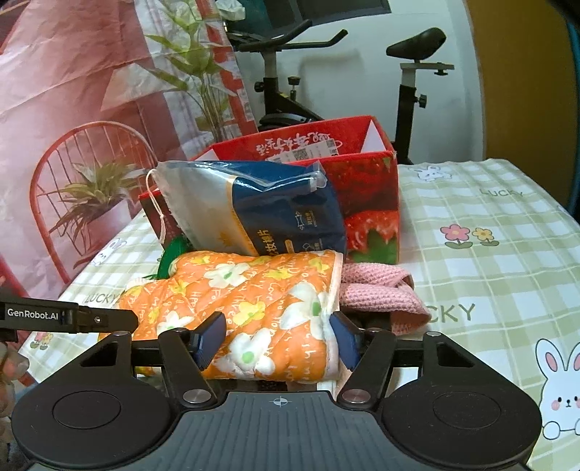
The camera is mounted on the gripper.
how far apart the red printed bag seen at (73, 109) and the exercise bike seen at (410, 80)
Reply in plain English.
A straight line from the red printed bag seen at (73, 109) to the exercise bike seen at (410, 80) would be 106.7 centimetres long.

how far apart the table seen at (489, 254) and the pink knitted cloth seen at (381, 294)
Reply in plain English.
A straight line from the table seen at (489, 254) to the pink knitted cloth seen at (381, 294) would be 17.9 centimetres long.

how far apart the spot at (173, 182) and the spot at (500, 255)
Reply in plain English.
A straight line from the spot at (173, 182) to the spot at (500, 255) would be 36.0 centimetres long.

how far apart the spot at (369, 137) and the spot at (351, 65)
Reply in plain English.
A straight line from the spot at (369, 137) to the spot at (351, 65) would be 99.7 centimetres long.

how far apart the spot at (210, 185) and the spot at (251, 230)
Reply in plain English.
A straight line from the spot at (210, 185) to the spot at (251, 230) would be 5.0 centimetres long.

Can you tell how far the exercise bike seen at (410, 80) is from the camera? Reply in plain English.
The range from the camera to the exercise bike seen at (410, 80) is 73.4 centimetres.

